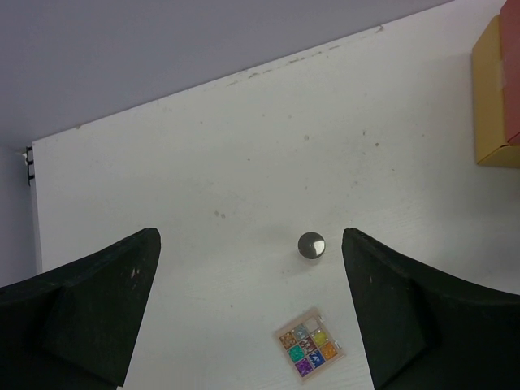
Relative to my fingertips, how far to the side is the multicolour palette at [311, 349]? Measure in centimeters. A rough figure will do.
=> 7 cm to the right
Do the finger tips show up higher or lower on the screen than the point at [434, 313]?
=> higher
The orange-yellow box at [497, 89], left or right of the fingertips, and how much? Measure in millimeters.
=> 318 mm to the right
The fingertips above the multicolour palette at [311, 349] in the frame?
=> yes
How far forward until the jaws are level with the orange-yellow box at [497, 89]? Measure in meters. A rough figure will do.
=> 0.29 m
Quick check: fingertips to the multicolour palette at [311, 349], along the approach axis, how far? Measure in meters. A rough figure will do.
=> 0.03 m
